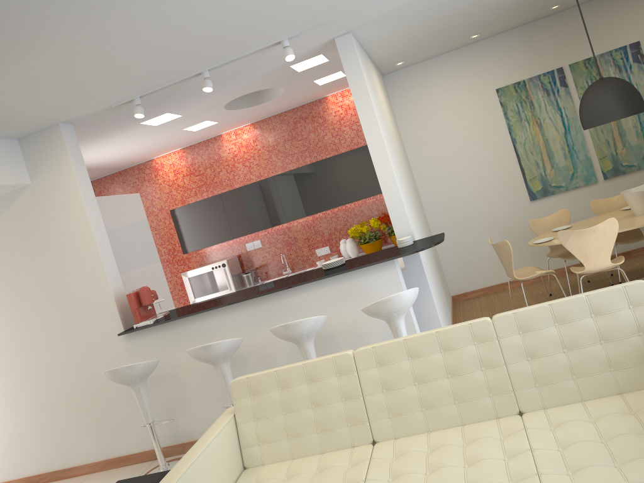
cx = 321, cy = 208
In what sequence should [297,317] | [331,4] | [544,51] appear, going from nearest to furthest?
[331,4] → [297,317] → [544,51]

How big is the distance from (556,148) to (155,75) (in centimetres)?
497

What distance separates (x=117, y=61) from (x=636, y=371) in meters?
3.77

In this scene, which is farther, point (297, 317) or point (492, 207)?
point (492, 207)

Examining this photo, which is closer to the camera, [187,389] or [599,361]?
[599,361]

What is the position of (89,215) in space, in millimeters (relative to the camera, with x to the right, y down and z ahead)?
(-2121, 62, 5083)

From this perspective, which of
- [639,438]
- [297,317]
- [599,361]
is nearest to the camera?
[639,438]

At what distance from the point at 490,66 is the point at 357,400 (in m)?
5.35

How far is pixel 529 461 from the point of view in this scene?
2.40 meters

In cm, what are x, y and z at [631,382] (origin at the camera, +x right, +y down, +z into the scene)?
(151, 85, 271)

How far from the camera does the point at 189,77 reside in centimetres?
490

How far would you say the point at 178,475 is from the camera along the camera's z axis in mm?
2637

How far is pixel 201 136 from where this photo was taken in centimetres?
776

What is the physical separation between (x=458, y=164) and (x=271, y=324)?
12.3ft

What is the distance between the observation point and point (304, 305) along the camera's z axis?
4.66 metres

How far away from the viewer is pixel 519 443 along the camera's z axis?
257cm

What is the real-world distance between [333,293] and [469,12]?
10.5 feet

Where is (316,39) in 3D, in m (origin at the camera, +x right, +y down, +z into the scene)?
(-0.05, -1.51, 4.96)

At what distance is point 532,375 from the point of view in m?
2.84

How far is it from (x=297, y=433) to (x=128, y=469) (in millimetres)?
2732

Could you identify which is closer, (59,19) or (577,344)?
(577,344)

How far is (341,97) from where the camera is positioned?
7595 millimetres

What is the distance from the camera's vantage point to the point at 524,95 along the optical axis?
7055 millimetres
